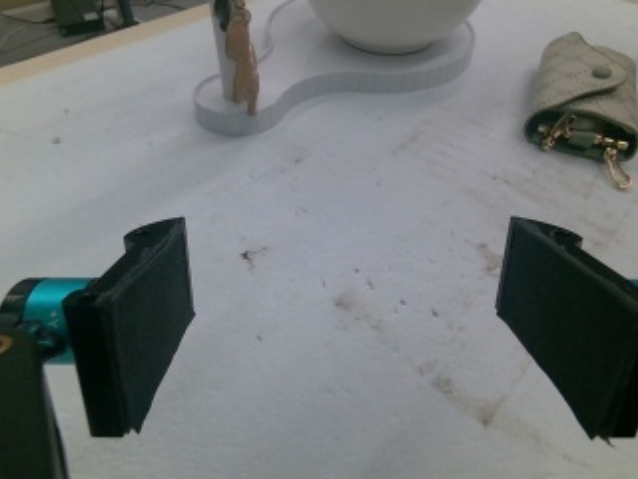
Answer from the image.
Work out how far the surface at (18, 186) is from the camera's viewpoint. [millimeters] 231 millimeters or so.
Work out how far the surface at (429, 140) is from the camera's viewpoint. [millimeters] 270 millimeters or so.
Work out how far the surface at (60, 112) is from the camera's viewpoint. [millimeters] 280 millimeters or so.
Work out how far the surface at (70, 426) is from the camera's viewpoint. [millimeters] 149 millimeters or so.
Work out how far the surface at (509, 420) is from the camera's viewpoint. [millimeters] 157 millimeters or so.
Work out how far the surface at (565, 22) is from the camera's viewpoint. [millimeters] 410 millimeters or so.
